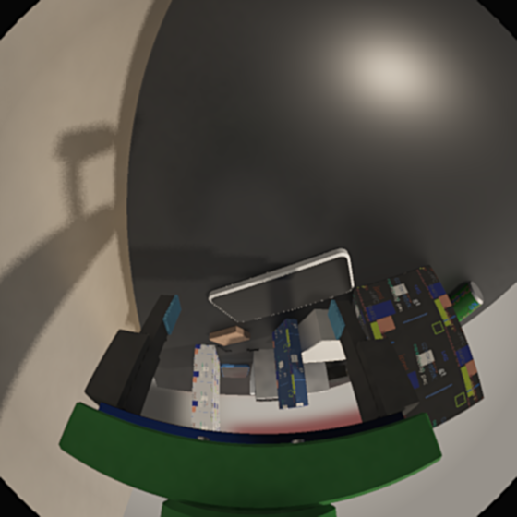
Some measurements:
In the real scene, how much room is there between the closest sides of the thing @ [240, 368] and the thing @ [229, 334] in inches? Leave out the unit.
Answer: 6.6
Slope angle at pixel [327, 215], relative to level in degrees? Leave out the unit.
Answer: 0
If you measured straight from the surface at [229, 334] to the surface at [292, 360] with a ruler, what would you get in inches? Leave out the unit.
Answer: 3.7
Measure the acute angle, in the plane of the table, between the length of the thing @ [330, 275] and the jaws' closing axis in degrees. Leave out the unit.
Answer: 27
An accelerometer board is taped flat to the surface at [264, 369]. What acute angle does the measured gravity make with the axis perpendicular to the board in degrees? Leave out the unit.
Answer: 90
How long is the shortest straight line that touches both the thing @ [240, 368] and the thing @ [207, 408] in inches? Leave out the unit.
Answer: 0.4
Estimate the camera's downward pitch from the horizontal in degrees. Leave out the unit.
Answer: 42
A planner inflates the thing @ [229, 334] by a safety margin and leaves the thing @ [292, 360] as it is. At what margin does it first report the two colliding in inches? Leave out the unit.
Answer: 1.3
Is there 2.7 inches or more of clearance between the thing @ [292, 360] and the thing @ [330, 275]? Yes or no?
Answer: no
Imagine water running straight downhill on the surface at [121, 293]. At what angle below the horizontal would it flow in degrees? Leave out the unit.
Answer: 90
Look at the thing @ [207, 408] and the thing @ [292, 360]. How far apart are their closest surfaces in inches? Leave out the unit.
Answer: 4.3
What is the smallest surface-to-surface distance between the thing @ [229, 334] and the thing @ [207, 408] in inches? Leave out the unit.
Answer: 1.4
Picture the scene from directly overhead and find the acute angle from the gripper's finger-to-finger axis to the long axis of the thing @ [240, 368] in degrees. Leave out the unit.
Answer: 86
